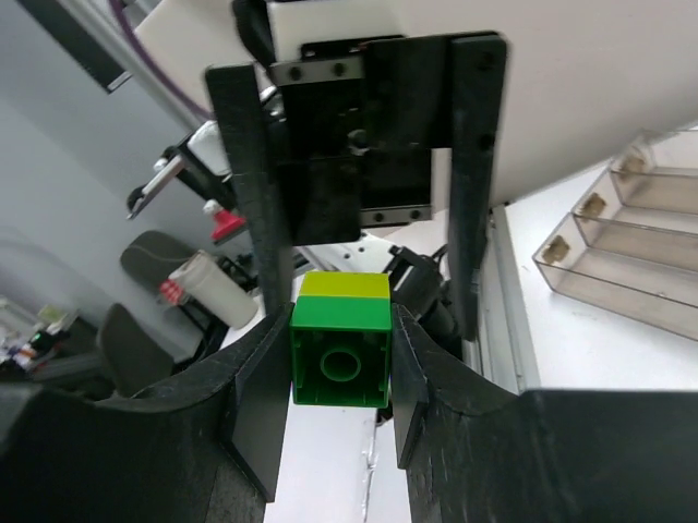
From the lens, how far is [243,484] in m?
0.084

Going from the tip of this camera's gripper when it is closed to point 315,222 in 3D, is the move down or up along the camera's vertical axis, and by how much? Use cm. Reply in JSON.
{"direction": "up", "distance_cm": 3.7}

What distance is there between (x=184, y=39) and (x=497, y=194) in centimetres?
57.5

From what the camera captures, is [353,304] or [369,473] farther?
[369,473]

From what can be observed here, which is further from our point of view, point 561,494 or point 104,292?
point 104,292

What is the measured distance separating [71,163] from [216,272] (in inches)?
69.53

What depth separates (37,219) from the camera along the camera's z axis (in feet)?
6.975

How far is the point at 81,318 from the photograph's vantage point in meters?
2.312

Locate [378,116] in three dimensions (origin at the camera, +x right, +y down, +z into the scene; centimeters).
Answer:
(0.9, -6.4, 19.1)

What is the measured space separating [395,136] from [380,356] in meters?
0.105

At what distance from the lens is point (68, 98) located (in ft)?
6.717

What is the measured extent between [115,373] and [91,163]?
1.111 metres

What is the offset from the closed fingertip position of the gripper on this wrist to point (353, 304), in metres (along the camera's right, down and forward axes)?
(0.004, -0.004, -0.008)

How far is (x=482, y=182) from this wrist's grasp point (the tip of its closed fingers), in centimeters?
8.0

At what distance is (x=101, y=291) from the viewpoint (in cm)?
232.1

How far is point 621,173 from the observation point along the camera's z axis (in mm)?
554

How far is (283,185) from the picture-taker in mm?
195

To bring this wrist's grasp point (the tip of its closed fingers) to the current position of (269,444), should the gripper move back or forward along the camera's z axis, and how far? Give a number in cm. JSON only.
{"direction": "back", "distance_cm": 4.4}

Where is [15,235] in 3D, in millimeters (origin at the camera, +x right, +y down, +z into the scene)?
(-1694, -111, 2089)

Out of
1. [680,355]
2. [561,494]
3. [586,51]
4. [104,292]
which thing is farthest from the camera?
[104,292]

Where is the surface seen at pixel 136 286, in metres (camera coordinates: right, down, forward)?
(-1.265, 0.158, 2.425)

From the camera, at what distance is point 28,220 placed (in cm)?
210.6

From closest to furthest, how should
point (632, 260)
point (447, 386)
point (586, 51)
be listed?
point (447, 386) < point (632, 260) < point (586, 51)

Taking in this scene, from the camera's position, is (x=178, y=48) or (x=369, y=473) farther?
(x=178, y=48)

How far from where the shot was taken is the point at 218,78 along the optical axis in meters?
0.163

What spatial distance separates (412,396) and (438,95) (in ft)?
0.485
